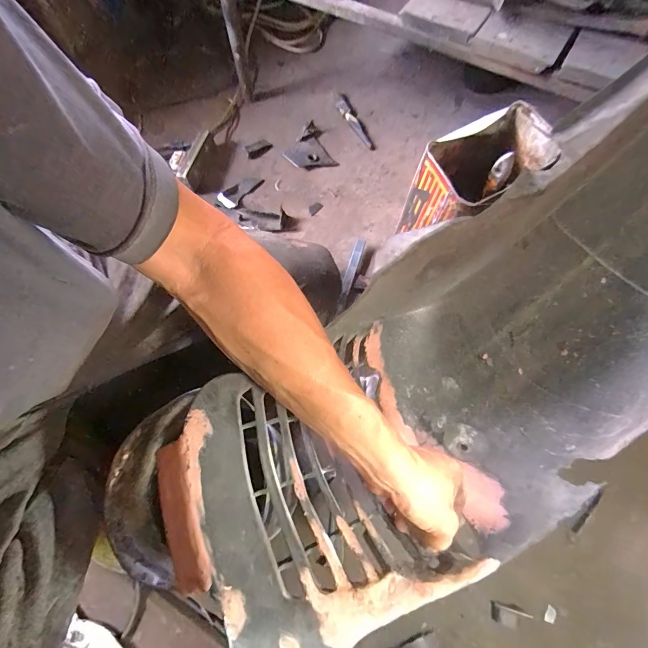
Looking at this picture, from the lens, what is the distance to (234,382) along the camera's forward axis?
32.5 centimetres

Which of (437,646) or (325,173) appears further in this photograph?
(325,173)

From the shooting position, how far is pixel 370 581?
315mm

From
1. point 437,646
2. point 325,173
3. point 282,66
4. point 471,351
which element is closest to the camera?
point 437,646

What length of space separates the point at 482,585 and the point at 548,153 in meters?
0.562

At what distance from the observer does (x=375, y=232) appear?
68.4 cm

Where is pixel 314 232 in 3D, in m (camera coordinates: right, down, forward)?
(-0.019, -0.174, 0.694)

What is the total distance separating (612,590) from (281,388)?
54.1 centimetres

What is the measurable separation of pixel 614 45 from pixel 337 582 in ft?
2.289

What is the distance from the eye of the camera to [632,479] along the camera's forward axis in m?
0.526

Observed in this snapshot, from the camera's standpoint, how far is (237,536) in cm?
27.3

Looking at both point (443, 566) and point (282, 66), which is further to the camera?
point (282, 66)

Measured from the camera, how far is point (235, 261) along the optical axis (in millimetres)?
253

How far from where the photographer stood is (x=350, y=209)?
2.307 ft

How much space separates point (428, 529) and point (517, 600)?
0.940 ft

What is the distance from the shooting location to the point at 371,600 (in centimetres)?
29.9

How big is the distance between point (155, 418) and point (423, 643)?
0.425 metres

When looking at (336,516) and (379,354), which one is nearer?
(336,516)

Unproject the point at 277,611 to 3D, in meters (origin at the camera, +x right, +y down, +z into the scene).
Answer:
(-0.033, 0.203, 0.261)

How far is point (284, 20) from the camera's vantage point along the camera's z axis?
2.906 feet

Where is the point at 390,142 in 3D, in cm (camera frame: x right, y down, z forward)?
(13.5, -37.1, 75.1)

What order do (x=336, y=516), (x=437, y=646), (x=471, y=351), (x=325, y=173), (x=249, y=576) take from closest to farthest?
1. (x=249, y=576)
2. (x=336, y=516)
3. (x=437, y=646)
4. (x=471, y=351)
5. (x=325, y=173)

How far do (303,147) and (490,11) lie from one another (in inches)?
14.89
